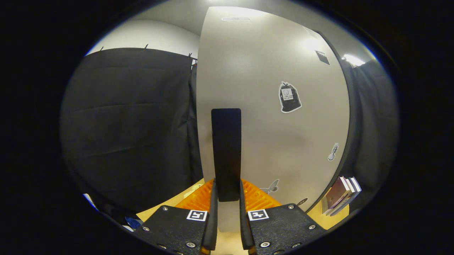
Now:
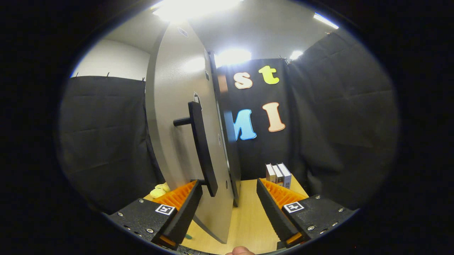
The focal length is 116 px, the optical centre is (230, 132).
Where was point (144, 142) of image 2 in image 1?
[184, 125]
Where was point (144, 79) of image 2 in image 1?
[191, 55]
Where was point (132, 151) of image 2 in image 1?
[170, 134]
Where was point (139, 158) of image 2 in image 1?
[178, 142]
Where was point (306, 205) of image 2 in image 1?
on the gripper
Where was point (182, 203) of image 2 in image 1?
on the gripper
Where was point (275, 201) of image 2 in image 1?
on the gripper
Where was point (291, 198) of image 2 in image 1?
on the gripper
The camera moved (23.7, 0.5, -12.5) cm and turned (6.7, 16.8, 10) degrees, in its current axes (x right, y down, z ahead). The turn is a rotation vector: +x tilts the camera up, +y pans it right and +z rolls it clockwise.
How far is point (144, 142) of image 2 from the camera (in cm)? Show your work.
Match in image 1: (184, 125)
Lens distortion: too large to triangulate
Depth by eye ≈ 98.9 cm
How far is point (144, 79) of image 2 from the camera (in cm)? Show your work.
Match in image 1: (191, 55)
Lens distortion: too large to triangulate
Depth by eye ≈ 110.5 cm
